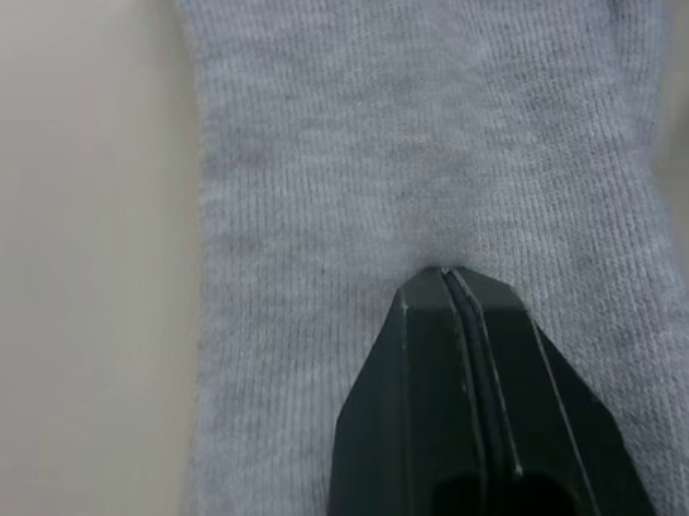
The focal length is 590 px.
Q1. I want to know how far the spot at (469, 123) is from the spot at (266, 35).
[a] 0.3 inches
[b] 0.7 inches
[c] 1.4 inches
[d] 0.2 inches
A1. c

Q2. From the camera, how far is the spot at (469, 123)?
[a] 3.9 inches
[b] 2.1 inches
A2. a

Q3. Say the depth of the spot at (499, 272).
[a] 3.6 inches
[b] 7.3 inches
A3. a

